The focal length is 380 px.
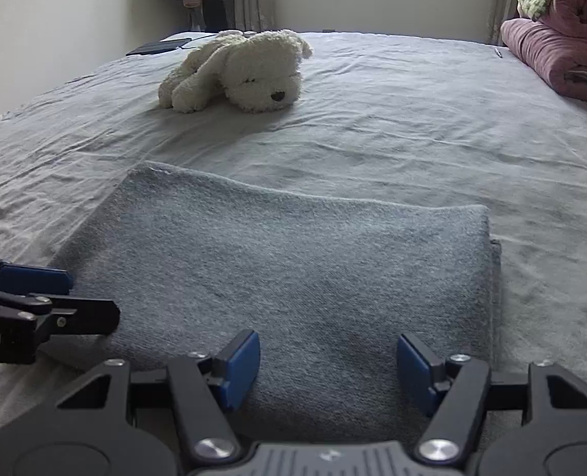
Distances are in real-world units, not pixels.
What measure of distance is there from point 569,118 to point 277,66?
1.577ft

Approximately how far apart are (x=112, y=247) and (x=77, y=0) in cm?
217.0

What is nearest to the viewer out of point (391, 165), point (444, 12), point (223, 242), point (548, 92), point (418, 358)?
point (418, 358)

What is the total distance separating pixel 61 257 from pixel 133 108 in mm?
478

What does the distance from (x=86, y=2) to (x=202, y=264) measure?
2.256 m

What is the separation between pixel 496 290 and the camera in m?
0.199

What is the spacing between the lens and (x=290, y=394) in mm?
149

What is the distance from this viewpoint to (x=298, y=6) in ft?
7.397

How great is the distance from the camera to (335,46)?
3.343 ft

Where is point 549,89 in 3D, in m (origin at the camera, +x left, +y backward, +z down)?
(-0.552, -0.651, -0.334)

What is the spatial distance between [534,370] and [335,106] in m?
0.507

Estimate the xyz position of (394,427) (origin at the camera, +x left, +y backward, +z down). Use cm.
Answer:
(-3.8, -13.1, 7.4)

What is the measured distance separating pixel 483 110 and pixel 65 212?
574 mm

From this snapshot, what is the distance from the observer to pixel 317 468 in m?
0.052

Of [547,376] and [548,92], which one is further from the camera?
[548,92]

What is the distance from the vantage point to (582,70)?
58.2 centimetres

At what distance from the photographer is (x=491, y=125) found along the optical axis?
457mm

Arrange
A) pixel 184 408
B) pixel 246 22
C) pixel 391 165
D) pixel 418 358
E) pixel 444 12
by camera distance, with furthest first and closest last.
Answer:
pixel 246 22 > pixel 444 12 > pixel 391 165 > pixel 418 358 > pixel 184 408

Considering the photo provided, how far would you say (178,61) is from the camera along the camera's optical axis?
1.083 m

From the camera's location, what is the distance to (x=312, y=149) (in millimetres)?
406

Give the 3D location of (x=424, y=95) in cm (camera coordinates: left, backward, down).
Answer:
(-21.2, -57.1, -23.7)

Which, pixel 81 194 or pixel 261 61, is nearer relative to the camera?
pixel 81 194
